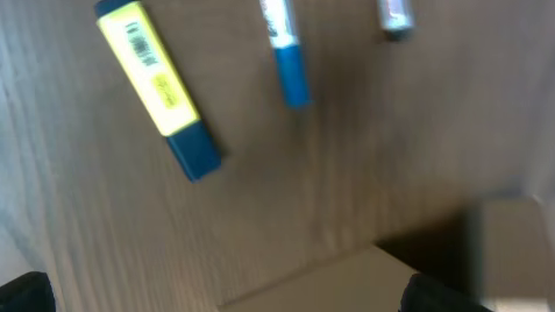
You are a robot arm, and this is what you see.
Query: is it lined up with the blue marker @ (274,8) within 3 centimeters or not
A: Yes B: No
Result: B
Query: Depth of the yellow highlighter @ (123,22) from the viewer?
A: 88.2 centimeters B: 181.3 centimeters C: 42.9 centimeters D: 20.9 centimeters
Result: D
Query: Where do I need to move, side to side and up and down, to be pointing at the yellow highlighter?
A: left by 5.5 centimeters / down by 4.9 centimeters B: left by 5.5 centimeters / up by 4.9 centimeters C: right by 5.5 centimeters / up by 4.9 centimeters D: right by 5.5 centimeters / down by 4.9 centimeters
Result: B
Query: How would you describe where the blue cap @ (289,57) is, relative to the fingers, on all three gripper axes?
A: right by 4.2 centimeters / up by 2.6 centimeters / forward by 17.3 centimeters B: left by 4.2 centimeters / down by 2.6 centimeters / forward by 17.3 centimeters C: right by 4.2 centimeters / down by 2.6 centimeters / forward by 17.3 centimeters D: left by 4.2 centimeters / up by 2.6 centimeters / forward by 17.3 centimeters
Result: A
